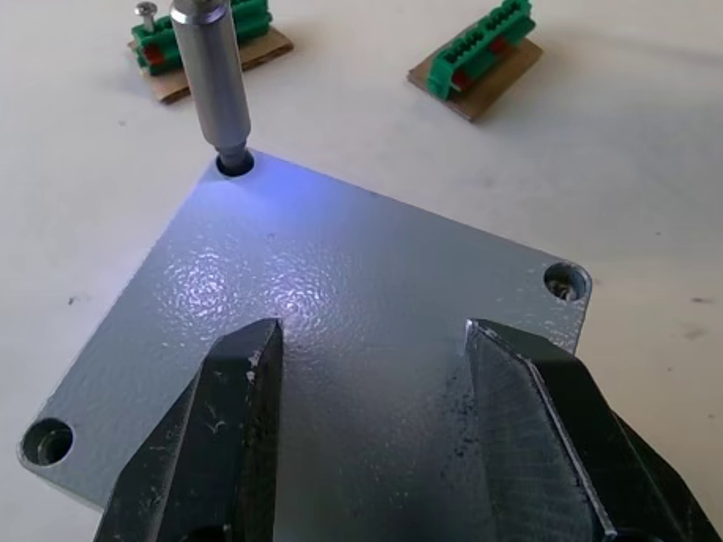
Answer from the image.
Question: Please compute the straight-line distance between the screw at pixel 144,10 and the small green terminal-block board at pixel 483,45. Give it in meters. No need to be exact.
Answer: ~0.11 meters

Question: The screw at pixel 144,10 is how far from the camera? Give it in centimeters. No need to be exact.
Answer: ~19 centimeters

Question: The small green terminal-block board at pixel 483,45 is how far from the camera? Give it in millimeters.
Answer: ~198 millimeters

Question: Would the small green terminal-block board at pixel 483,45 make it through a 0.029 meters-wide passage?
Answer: Yes

